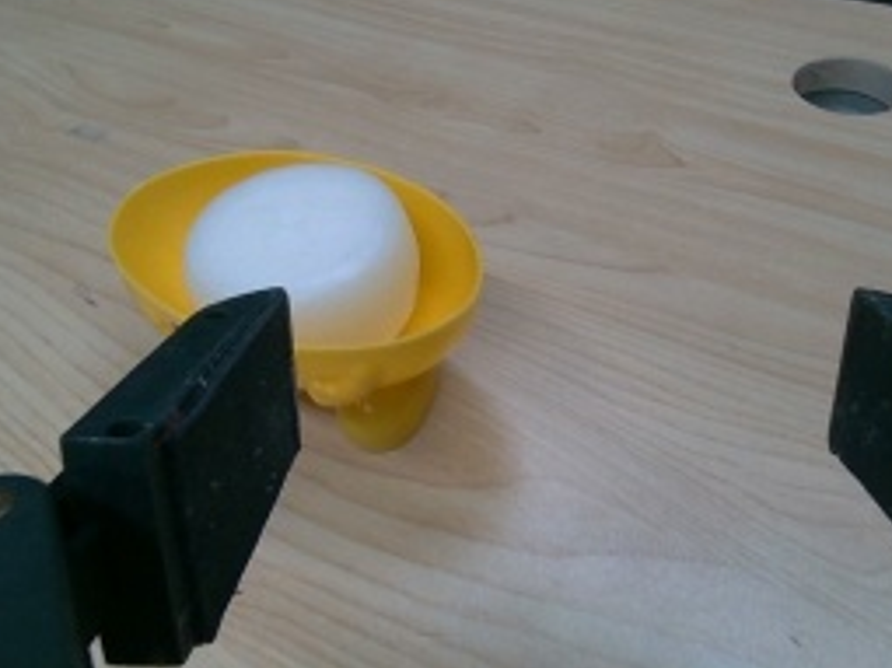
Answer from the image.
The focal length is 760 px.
gripper opening for the smooth white egg-shaped ball at (x=306, y=229) - 6.4 centimetres
depth of the small yellow plastic footed cup at (x=372, y=382) - 20.4 centimetres
camera-to-smooth white egg-shaped ball at (x=306, y=229) distance - 21.2 centimetres
distance from the smooth white egg-shaped ball at (x=306, y=229) to the small yellow plastic footed cup at (x=372, y=382) - 4.7 centimetres
